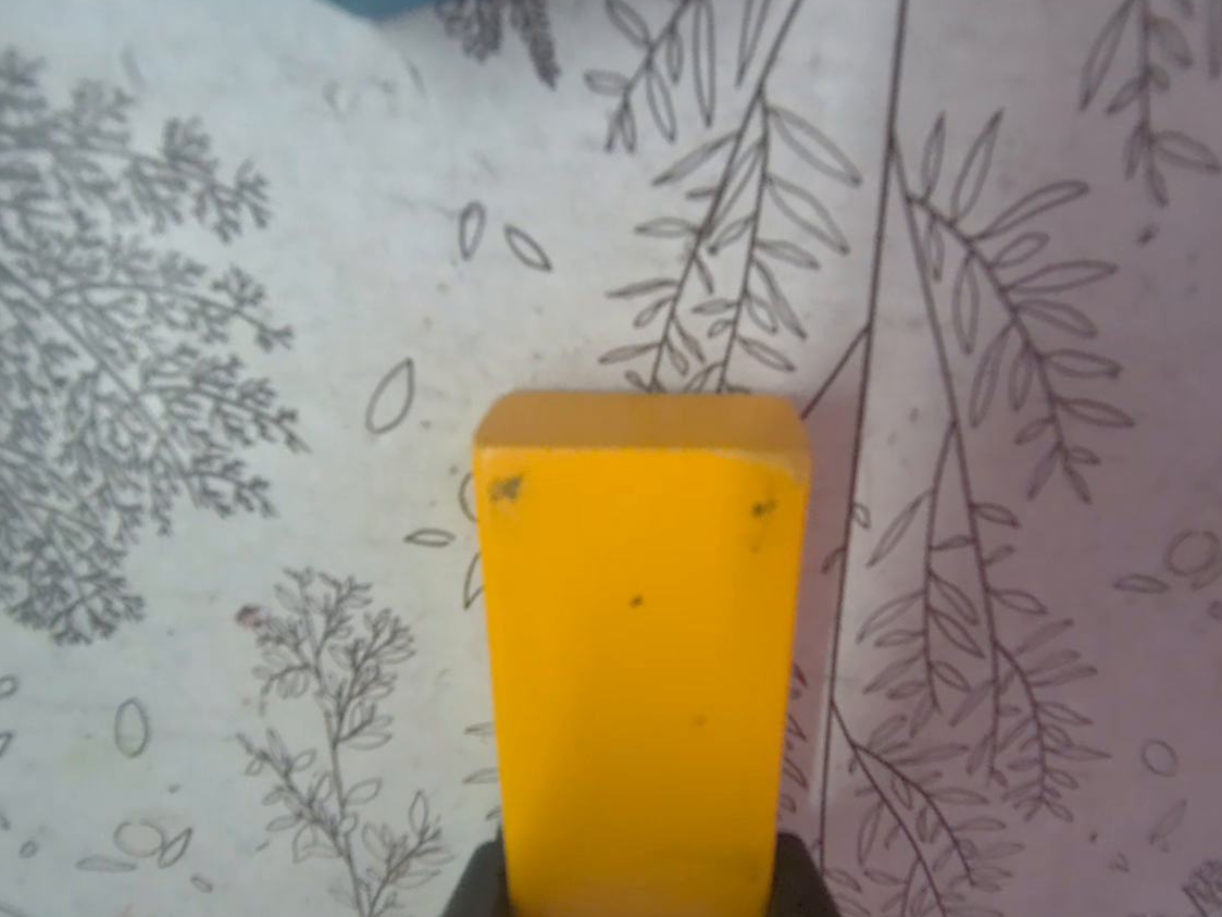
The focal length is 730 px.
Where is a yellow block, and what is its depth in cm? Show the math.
Location: (656, 868)
Edges: (499, 760), (778, 765)
Size in the image = sqrt((778 - 499)**2 + (765 - 760)**2) = 279 px
True size ~ 2.8 cm
Distance = focal length * true size / size in the image = 730 * 2.8 / 279 = 7.3 cm
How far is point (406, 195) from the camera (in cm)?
6.8
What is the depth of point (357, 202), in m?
0.068
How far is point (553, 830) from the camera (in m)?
0.078
